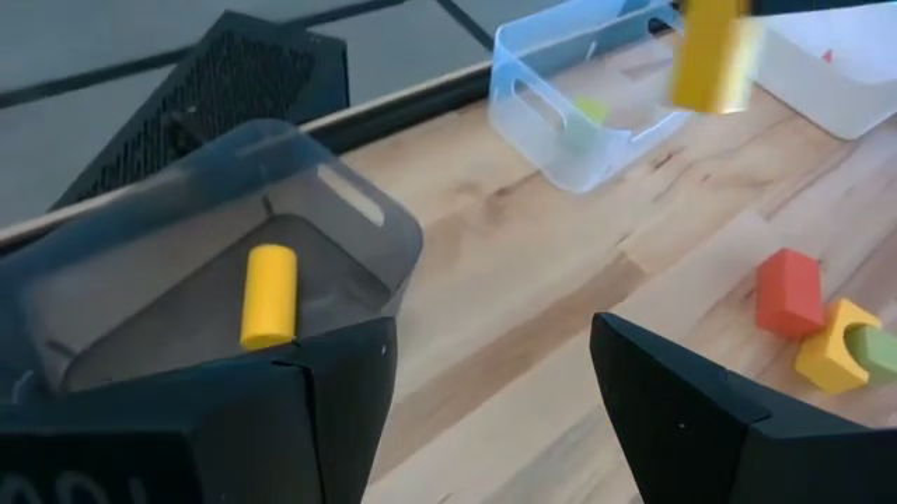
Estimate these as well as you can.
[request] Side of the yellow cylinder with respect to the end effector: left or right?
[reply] Left, judging by the image.
